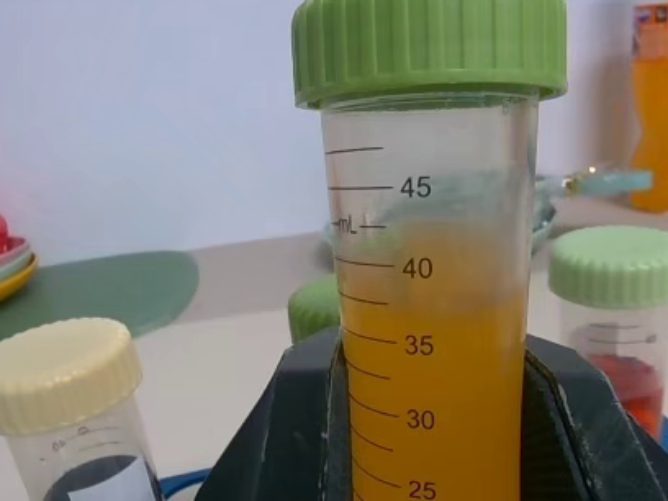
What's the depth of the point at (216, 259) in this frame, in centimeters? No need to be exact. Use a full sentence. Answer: The camera is separated from the point at (216, 259) by 60 cm.
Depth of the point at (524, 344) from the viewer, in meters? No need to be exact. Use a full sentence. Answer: In camera coordinates, the point at (524, 344) has a depth of 0.09 m.
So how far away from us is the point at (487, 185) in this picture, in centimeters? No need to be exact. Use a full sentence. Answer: The distance between the lens and the point at (487, 185) is 8 cm.
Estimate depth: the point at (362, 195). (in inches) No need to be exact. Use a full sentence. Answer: Measured from the camera, the point at (362, 195) is 3 in away.
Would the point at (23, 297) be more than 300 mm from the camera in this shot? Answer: yes
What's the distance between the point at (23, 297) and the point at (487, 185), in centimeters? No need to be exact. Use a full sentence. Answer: Between the point at (23, 297) and the point at (487, 185), the distance is 55 cm.
